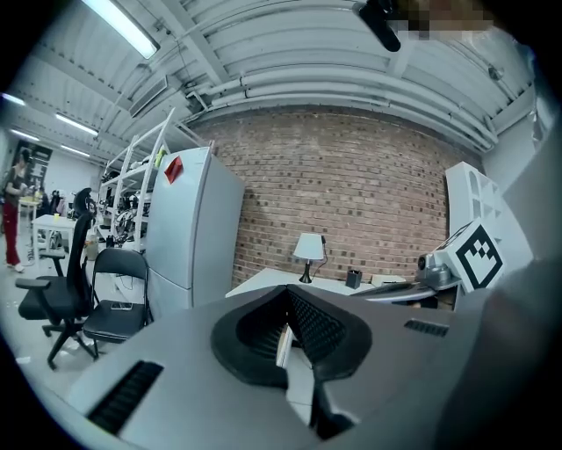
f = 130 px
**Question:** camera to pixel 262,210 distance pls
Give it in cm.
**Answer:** About 121.1 cm.

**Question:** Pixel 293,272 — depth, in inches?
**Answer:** About 44.0 in.

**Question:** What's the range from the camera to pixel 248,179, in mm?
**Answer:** About 1265 mm.

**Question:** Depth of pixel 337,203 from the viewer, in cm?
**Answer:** About 108.7 cm.

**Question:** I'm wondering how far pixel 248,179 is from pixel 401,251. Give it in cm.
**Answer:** About 159.1 cm.

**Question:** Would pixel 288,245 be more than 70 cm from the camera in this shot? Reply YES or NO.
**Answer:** YES.

